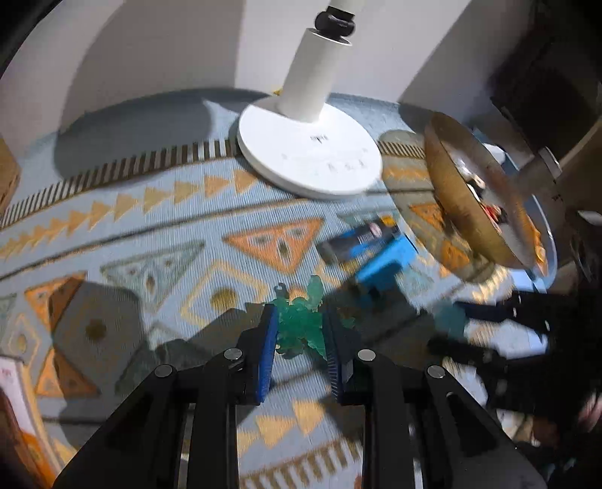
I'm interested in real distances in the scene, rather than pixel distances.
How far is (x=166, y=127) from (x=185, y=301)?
0.596 feet

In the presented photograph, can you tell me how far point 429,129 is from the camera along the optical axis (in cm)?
21.9

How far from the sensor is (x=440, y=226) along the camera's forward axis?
0.249m

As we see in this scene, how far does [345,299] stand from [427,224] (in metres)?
0.151

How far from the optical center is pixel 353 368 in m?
0.071

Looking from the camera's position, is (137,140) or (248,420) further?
(137,140)

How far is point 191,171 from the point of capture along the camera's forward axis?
0.581 feet

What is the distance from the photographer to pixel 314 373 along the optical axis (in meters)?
0.142

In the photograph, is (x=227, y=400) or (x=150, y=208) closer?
(x=227, y=400)

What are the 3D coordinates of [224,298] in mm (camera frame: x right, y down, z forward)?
(-49, 32, 146)

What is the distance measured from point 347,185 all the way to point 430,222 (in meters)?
0.125

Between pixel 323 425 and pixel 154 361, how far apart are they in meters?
0.121

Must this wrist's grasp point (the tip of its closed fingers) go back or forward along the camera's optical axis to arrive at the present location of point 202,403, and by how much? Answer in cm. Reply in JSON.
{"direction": "back", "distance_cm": 8.1}

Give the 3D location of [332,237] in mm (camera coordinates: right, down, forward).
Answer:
(27, -11, 181)

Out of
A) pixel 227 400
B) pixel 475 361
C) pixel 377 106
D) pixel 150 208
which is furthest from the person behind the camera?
pixel 377 106

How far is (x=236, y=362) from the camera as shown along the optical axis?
0.070 metres

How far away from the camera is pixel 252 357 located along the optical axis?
0.074 m

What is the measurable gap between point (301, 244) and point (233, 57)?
22.5 centimetres

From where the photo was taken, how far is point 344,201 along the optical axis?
212mm

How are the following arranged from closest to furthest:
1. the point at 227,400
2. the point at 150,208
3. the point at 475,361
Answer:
the point at 227,400, the point at 475,361, the point at 150,208

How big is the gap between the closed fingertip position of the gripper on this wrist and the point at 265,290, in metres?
0.036

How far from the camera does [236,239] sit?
6.52 inches

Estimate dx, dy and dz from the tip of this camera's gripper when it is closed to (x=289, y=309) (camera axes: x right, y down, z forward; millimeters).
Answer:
(-5, -1, 3)

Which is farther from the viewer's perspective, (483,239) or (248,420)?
(483,239)

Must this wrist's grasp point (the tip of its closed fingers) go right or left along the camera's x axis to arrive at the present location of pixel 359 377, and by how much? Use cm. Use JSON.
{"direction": "right", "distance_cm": 2.0}

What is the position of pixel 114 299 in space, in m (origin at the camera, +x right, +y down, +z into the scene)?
(-0.126, 0.034, 0.120)

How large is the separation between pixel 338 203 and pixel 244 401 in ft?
0.598
